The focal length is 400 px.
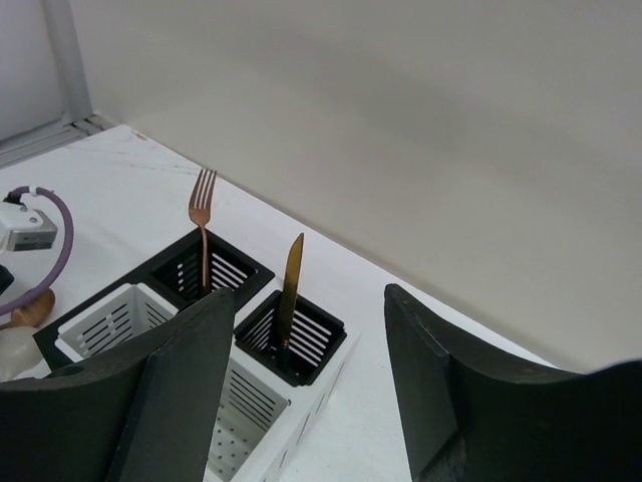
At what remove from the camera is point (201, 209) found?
16.98 inches

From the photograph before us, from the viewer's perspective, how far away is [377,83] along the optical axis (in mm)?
490

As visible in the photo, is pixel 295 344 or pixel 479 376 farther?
pixel 295 344

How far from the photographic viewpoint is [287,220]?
26.56 inches

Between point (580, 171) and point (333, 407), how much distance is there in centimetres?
38.5

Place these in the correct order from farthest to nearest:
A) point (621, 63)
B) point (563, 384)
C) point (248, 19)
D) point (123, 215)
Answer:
point (123, 215) > point (248, 19) > point (621, 63) > point (563, 384)

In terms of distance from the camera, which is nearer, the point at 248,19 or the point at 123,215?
the point at 248,19

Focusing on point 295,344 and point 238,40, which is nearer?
point 295,344

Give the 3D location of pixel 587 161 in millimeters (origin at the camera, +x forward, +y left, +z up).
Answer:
(424, -286, 89)

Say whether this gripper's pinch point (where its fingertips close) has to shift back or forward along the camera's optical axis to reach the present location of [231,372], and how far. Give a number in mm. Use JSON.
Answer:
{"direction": "forward", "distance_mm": 202}

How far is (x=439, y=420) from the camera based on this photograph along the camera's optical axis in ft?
0.258

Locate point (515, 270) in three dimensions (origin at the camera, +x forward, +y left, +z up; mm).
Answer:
(537, -262, -37)

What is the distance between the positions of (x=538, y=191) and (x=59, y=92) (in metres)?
0.909

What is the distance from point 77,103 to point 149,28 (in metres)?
0.308

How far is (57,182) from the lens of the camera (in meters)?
0.626

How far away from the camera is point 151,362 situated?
80 mm

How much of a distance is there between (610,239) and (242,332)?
0.427 meters

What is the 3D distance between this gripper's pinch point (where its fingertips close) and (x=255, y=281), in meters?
0.263

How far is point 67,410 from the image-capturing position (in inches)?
2.08

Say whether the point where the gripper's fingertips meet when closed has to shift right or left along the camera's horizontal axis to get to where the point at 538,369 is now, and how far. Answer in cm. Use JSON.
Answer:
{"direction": "right", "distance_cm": 4.4}

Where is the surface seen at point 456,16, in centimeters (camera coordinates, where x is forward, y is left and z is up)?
(41.1, -14.0, 23.8)

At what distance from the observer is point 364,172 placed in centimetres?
56.9

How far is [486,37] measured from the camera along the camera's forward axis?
40.8cm

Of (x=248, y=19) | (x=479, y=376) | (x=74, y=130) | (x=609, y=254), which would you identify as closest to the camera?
(x=479, y=376)

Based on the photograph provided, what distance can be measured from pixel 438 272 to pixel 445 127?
0.224 metres

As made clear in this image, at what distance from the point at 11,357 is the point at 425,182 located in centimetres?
51.8

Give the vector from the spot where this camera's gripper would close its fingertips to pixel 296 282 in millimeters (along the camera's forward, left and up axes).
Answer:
(247, 21, -19)
